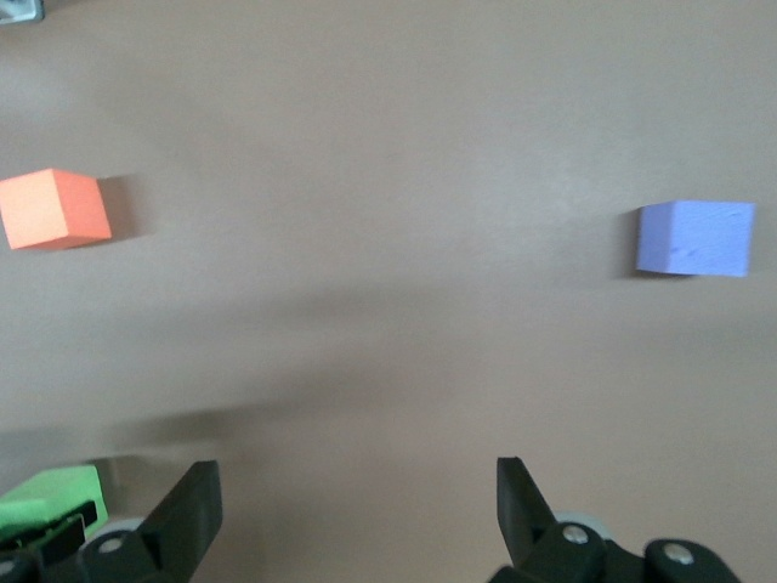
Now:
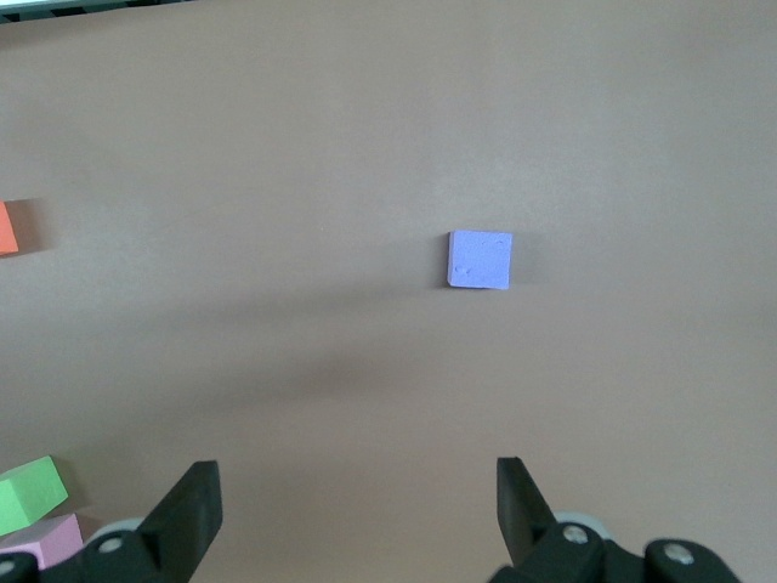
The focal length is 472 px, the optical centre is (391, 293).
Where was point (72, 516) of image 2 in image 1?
hidden
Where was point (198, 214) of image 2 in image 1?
[325, 189]
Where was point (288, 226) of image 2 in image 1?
[436, 202]
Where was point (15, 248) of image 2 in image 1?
[108, 234]
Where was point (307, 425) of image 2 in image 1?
[454, 448]
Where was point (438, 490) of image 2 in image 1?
[618, 530]
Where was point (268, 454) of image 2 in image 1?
[405, 482]
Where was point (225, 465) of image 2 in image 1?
[351, 495]
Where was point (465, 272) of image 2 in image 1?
[687, 255]
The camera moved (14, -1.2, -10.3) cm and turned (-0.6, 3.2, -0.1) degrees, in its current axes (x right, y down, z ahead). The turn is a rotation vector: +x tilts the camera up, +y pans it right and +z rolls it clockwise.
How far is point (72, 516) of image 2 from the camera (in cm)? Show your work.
Same point in image 1: hidden, so can't triangulate
Depth by eye ≈ 60.5 cm
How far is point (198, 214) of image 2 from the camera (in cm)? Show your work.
Same point in image 1: (325, 189)
Lens distortion: small
Without the rotation = (325, 189) rotated by (0.6, -3.2, 0.1) degrees = (298, 183)
Shift in x = 298 - 198 = 100 px
Pixels from centre = 298 - 391 = -93 px
Depth = (focal length × move right - pixels from centre × move ahead) / shift = (472 × 14 - (-93) × (-10.3)) / 100 = (6608 - 957.9) / 100 = 5650.1 / 100 = 56.5 cm
